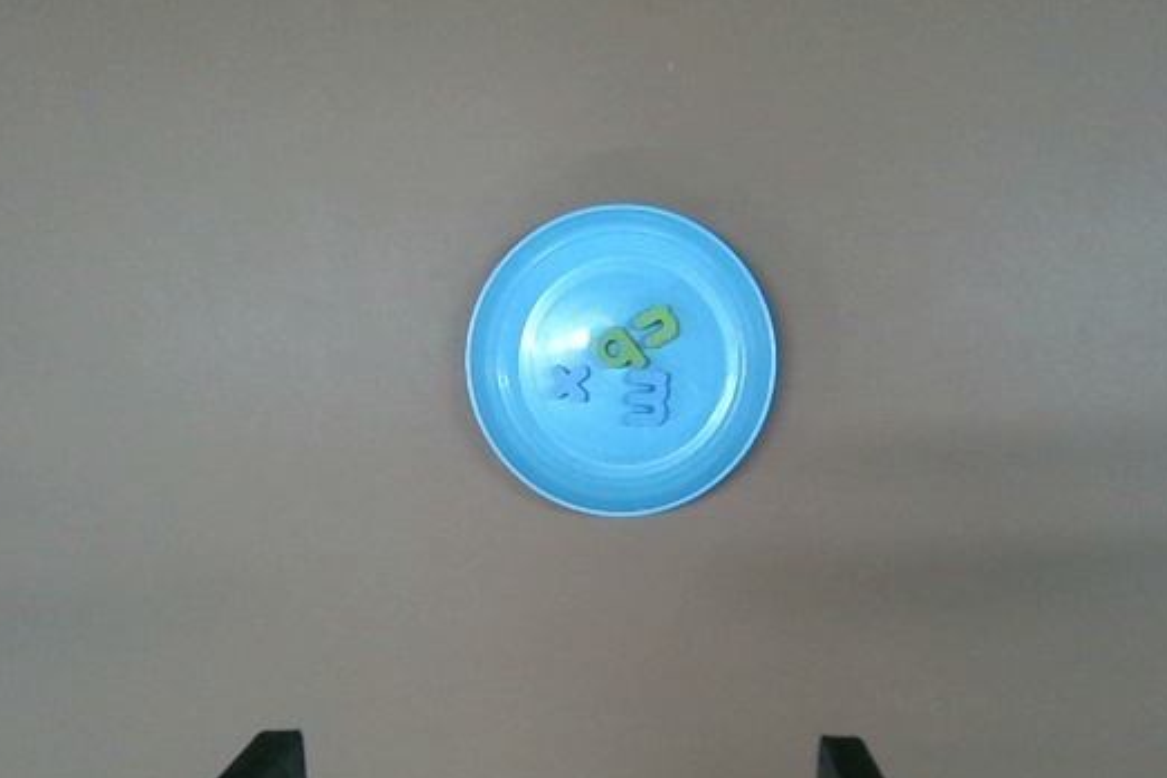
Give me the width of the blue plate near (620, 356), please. about 199 mm
